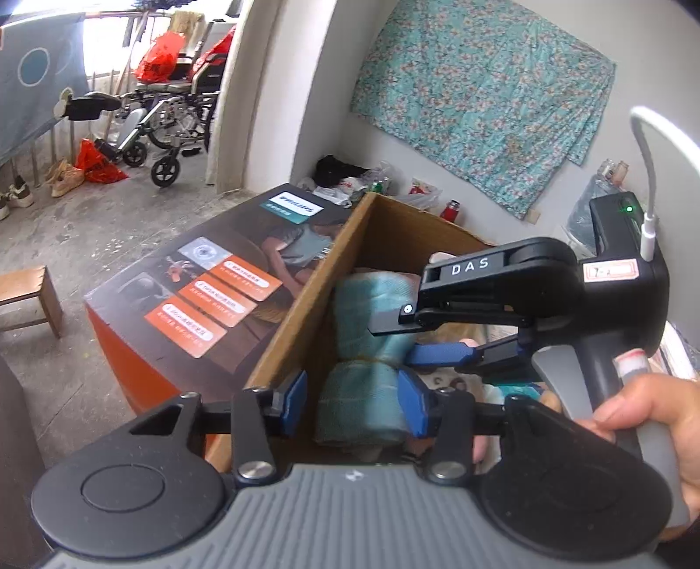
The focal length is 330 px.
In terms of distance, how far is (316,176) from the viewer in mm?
1708

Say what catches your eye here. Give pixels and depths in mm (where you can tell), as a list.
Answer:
- printed orange carton (210, 289): 432 mm
- teal towel (363, 394)
- grey concrete floor (110, 219): 1103 mm

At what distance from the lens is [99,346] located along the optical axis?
704 millimetres

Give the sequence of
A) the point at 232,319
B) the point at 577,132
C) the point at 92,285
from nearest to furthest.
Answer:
the point at 232,319 < the point at 92,285 < the point at 577,132

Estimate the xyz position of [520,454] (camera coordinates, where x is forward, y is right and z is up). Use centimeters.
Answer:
(6.1, 3.7, -3.4)

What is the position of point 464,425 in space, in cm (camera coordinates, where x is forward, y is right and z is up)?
(7.9, 2.9, -3.3)

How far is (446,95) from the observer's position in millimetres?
1492

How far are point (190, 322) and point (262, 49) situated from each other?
1.37 metres

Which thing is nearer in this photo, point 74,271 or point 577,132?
point 74,271

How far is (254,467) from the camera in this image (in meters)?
0.06

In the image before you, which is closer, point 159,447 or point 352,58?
point 159,447

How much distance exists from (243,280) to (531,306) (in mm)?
405

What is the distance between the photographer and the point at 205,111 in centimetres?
135.0

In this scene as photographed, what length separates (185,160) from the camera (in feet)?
5.33

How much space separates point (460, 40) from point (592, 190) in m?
1.08

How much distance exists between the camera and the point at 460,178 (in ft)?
5.71

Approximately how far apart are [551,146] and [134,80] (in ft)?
7.74

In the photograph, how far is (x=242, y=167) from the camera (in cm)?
148.7
